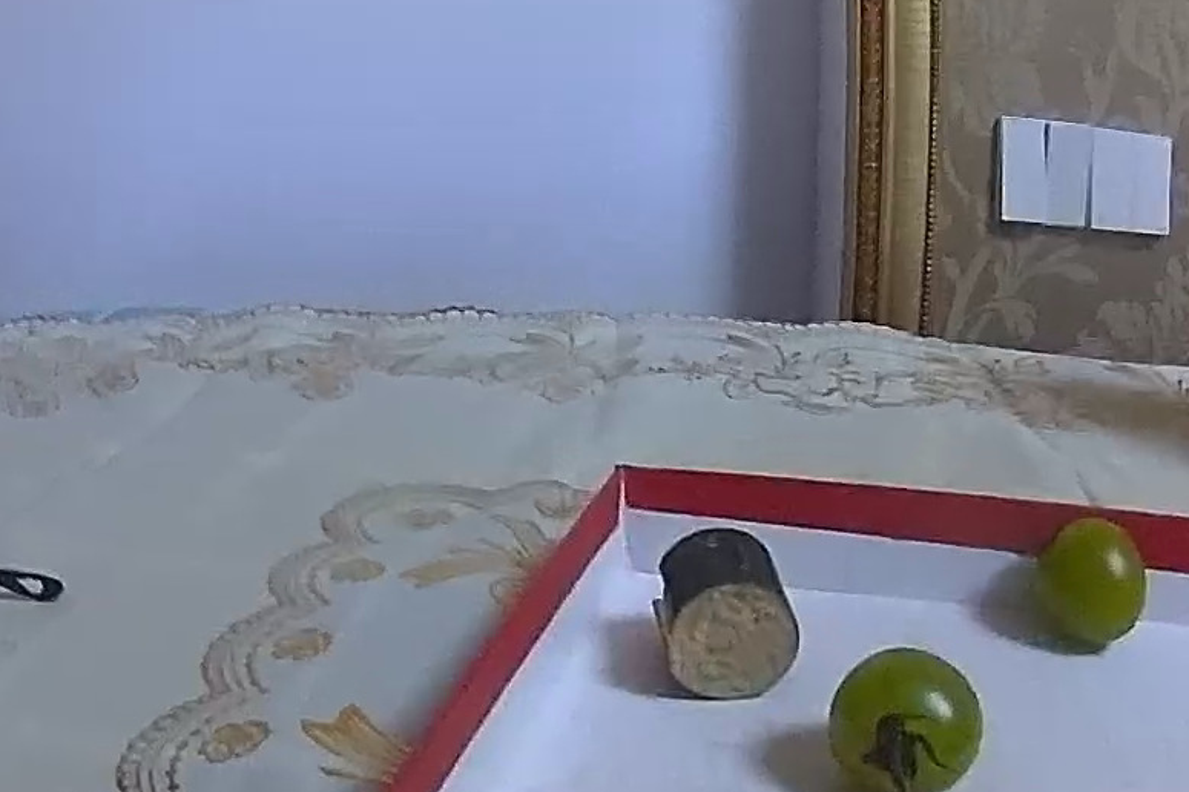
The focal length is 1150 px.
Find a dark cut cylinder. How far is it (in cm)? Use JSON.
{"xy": [724, 617], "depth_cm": 27.6}
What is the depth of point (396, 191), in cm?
95.9
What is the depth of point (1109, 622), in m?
0.289
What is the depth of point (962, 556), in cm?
32.6
